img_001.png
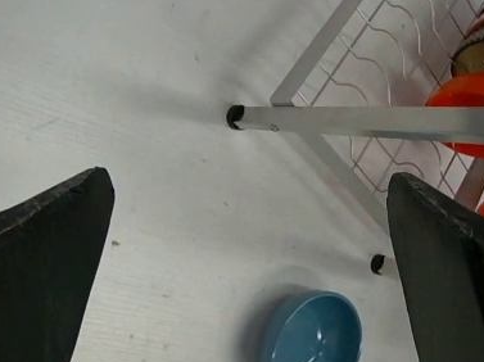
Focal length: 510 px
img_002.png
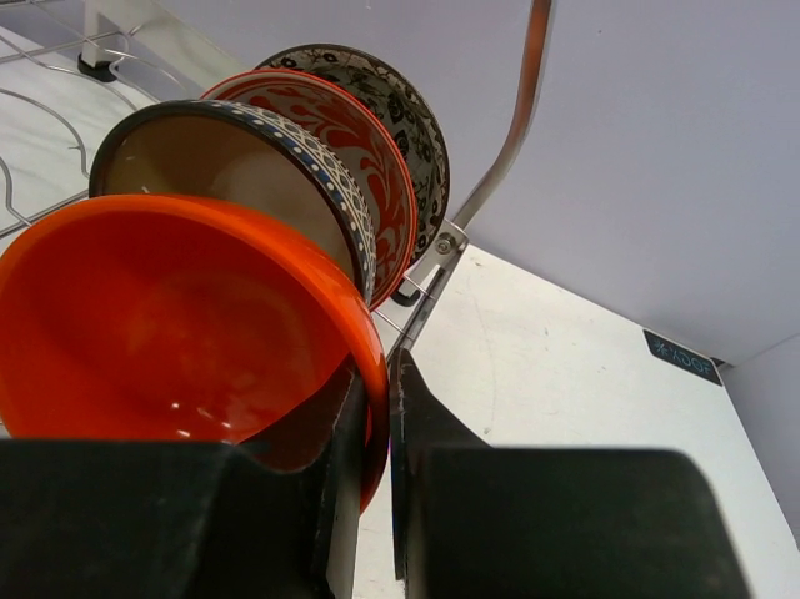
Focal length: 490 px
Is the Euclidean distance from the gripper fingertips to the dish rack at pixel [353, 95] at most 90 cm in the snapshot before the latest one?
Yep.
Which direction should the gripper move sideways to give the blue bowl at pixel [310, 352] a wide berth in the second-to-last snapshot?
Left.
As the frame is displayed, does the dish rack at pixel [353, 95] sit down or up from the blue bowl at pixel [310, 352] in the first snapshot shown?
Up.
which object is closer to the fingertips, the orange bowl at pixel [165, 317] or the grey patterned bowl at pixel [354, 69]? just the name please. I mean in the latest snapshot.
The orange bowl.
